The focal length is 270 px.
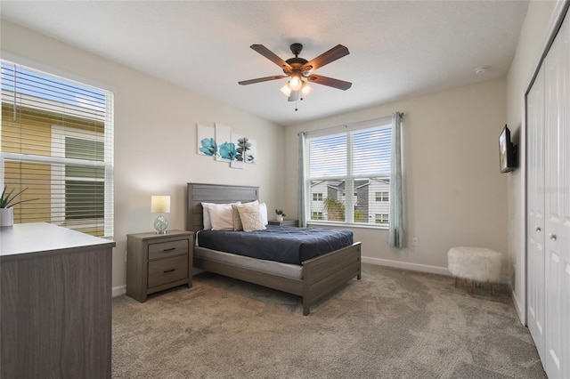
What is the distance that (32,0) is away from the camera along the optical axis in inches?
87.4

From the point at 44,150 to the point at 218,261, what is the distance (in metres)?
2.22

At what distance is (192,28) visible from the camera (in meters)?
2.55

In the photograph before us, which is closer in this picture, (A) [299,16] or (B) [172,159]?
(A) [299,16]

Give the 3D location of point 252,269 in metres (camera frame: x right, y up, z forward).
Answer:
(-0.38, -0.94, 3.13)

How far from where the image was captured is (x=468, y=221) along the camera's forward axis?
12.6ft

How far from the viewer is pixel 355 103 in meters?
4.53

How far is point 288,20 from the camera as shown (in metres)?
2.41

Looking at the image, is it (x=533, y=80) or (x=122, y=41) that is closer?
(x=533, y=80)

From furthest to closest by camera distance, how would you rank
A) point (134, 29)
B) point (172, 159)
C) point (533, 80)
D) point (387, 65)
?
point (172, 159) → point (387, 65) → point (134, 29) → point (533, 80)

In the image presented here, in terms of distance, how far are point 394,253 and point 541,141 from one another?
2.85m

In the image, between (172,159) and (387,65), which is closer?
(387,65)

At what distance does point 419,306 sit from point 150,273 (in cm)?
298

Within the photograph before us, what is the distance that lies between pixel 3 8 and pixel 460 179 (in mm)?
5438

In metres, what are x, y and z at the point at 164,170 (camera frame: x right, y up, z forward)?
(-1.68, 0.27, 3.71)

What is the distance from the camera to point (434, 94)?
4113 millimetres

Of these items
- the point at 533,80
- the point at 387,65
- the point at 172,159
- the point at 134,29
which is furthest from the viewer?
the point at 172,159

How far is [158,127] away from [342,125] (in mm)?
3179

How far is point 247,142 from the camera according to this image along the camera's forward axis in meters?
5.01

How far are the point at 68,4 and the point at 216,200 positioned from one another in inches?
112

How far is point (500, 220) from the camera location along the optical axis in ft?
11.8

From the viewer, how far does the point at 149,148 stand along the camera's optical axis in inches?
139

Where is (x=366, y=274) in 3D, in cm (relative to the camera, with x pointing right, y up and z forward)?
(122, -128, 400)
